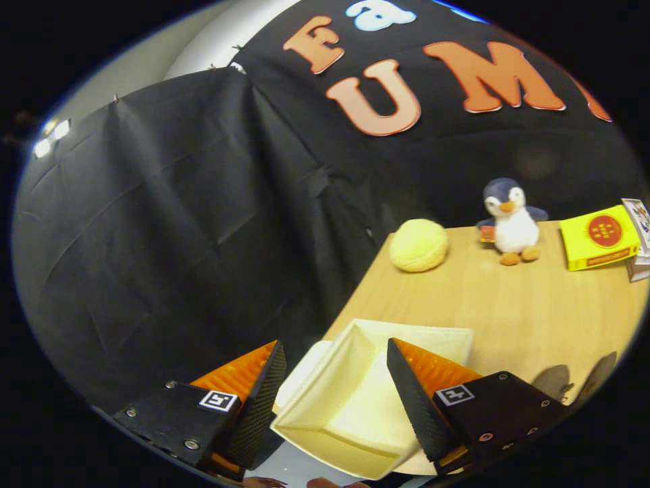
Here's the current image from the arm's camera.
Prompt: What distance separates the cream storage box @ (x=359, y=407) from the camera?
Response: 0.304 meters

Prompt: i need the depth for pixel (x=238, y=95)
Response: 0.748 meters

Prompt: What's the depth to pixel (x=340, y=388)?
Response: 0.312 meters

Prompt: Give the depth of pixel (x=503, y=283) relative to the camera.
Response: 0.380 meters

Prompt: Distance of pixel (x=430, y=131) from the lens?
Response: 0.566 meters

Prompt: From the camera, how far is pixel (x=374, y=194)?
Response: 0.947 meters

